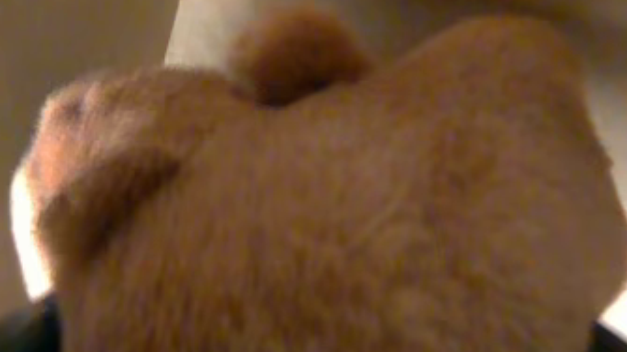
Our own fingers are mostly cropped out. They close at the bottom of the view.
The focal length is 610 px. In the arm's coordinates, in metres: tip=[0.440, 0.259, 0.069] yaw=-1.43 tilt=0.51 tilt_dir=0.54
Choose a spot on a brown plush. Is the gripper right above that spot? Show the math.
Brown plush: pixel (334, 231)
Going straight down, the gripper lands at: (307, 338)
Gap right in the image ≈ 0.009 m
Gap up in the image ≈ 0.020 m
Image right, in the arm's axes = (cos(yaw), sin(yaw)) = (cos(-1.43), sin(-1.43)) = (0.140, -0.990)
Image up, in the arm's axes = (-sin(yaw), cos(yaw)) = (0.990, 0.140)
Move = gap right × image right + gap up × image up = 0.009 × (0.140, -0.990) + 0.020 × (0.990, 0.140) = (0.021, -0.006) m
Goal = tip + move = (0.440, 0.259) + (0.021, -0.006) = (0.461, 0.253) m
Length of the move = √(0.021² + (-0.006)²) = 0.022 m
Lined up (within 0.02 m)? 0.022 ≥ 0.02, so no
